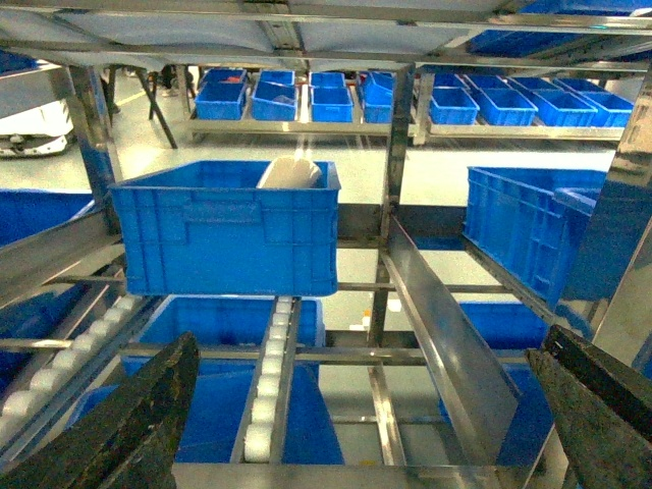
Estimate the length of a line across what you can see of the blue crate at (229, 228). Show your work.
Actual size ≈ 29.9 cm
Edges: (122, 227), (336, 229)
Apparent size = √((336 − 122)² + (229 − 227)²) = 214 px
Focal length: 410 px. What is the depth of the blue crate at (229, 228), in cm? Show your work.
Depth = focal length × actual size / apparent size = 410 × 29.9 / 214 = 57.3 cm
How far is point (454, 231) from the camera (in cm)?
97.8
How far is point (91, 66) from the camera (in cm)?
82.0
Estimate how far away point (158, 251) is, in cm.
58.3
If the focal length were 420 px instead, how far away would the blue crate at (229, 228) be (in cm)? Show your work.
Depth = focal length × actual size / apparent size = 420 × 29.9 / 214 = 58.7 cm
